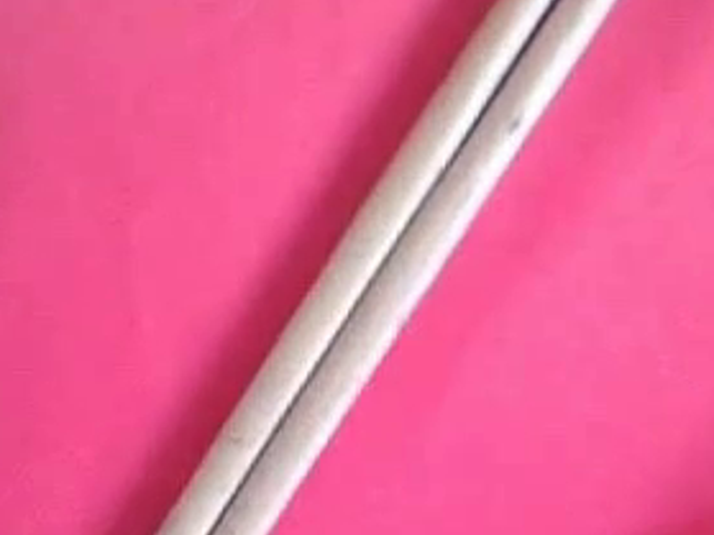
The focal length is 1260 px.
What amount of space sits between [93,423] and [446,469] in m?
0.053

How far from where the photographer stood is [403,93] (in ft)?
0.577

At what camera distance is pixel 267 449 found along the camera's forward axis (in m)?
0.184

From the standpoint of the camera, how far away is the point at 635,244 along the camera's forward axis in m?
0.179

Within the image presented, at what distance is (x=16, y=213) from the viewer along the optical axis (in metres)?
0.180

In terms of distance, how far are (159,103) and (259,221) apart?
22 millimetres

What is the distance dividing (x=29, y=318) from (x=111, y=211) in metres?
0.021

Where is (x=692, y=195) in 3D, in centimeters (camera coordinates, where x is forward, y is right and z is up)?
(17.7, 4.5, 0.9)

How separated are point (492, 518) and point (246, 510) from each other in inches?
1.42

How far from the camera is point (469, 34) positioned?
0.572 feet

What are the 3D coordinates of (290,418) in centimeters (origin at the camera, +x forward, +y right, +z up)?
(18.2, -1.0, -2.2)

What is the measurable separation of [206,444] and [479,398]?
41 millimetres

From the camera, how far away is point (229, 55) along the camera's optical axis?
17.6 centimetres

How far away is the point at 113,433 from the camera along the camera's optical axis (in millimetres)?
185

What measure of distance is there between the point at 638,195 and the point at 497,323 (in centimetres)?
2.6

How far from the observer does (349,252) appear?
17.8 centimetres

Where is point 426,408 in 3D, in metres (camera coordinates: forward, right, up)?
(0.183, 0.010, -0.020)

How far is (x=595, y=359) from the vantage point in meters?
0.181
